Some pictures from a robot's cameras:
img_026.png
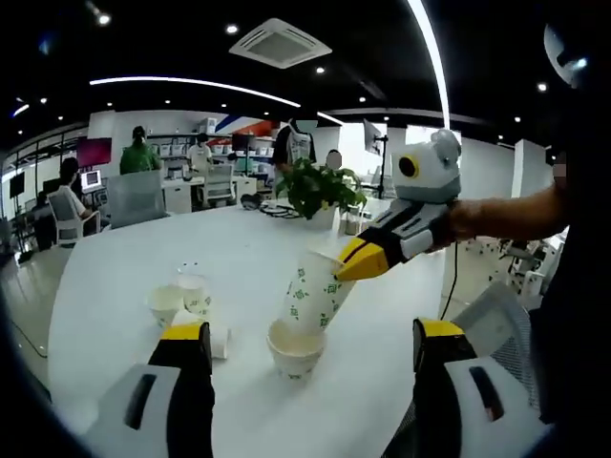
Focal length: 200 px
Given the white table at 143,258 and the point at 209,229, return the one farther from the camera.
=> the point at 209,229
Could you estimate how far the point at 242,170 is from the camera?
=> around 4.1 metres
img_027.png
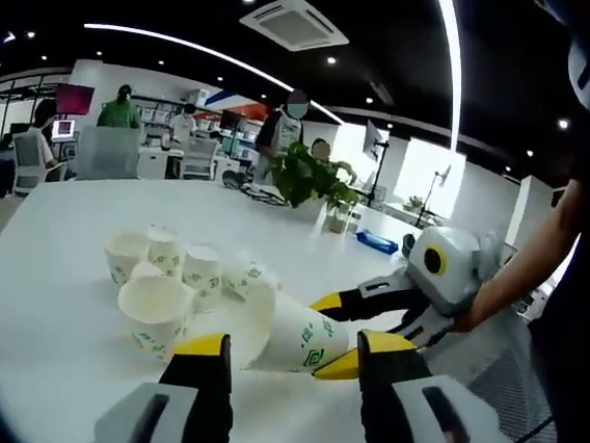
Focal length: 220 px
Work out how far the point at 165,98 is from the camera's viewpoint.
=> around 3.9 metres
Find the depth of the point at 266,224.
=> around 0.7 metres
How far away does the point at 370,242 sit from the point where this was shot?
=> around 0.8 metres
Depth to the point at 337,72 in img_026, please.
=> around 3.1 metres
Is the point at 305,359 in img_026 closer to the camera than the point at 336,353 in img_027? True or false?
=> false
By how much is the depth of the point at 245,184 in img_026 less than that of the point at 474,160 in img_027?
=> 0.9 metres
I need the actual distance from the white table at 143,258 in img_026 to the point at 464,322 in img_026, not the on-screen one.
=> around 0.9 metres
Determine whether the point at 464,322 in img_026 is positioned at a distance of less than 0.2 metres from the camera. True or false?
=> false
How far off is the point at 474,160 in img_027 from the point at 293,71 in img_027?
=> around 4.9 metres
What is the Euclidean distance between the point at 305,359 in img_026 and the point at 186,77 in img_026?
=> around 3.9 metres
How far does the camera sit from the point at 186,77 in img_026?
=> around 2.2 metres
